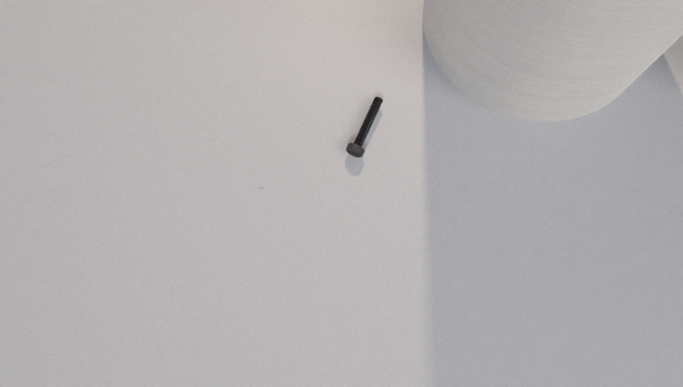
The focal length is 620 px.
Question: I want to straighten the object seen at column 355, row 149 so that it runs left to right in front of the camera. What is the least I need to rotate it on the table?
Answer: 66°

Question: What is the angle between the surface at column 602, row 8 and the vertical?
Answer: 2°

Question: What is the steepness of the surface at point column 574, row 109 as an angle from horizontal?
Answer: 88°

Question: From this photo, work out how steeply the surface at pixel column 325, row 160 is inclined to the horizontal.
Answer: 0°

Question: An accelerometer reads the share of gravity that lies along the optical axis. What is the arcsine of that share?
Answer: 71°

